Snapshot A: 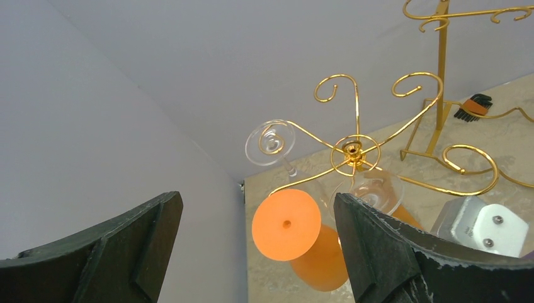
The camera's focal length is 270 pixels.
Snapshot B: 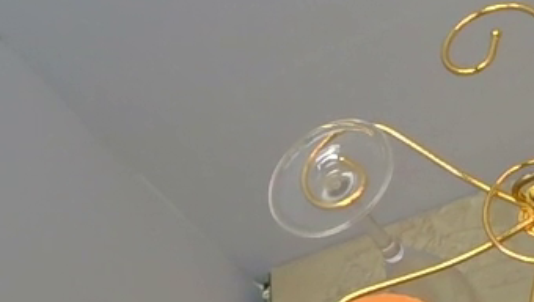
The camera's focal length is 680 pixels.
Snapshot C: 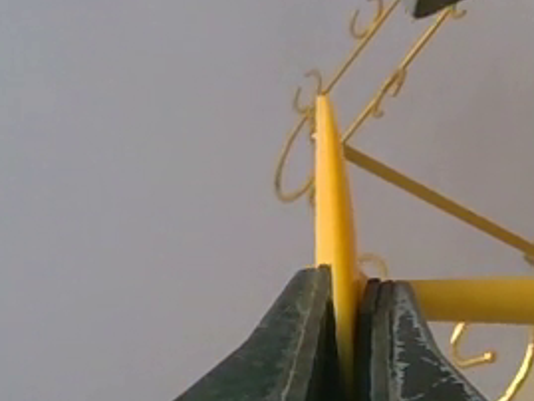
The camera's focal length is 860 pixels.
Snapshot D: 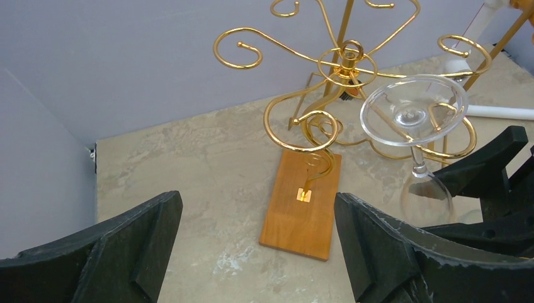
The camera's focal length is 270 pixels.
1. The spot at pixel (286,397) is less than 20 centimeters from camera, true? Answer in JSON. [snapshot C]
{"answer": true}
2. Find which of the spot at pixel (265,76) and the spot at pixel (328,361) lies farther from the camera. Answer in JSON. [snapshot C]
{"answer": "spot at pixel (265,76)"}
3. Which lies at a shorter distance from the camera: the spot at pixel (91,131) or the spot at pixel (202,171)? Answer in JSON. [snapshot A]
{"answer": "spot at pixel (91,131)"}
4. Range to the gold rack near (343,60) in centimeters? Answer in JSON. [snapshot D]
{"answer_cm": 25.6}
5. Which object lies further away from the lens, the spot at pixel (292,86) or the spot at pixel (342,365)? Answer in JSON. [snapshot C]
{"answer": "spot at pixel (292,86)"}
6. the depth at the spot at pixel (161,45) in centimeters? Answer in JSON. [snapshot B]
{"answer_cm": 59.4}
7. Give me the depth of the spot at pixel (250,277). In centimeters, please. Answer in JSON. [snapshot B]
{"answer_cm": 81.4}
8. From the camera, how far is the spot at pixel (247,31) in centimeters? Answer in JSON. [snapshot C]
{"answer_cm": 69.8}
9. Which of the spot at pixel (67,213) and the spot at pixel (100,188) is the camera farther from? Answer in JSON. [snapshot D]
{"answer": "spot at pixel (100,188)"}
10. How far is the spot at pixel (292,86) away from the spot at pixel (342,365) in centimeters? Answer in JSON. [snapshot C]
{"answer_cm": 60.8}
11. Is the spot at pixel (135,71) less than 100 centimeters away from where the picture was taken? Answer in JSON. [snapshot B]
{"answer": true}
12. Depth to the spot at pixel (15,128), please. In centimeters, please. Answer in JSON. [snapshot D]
{"answer_cm": 40.5}
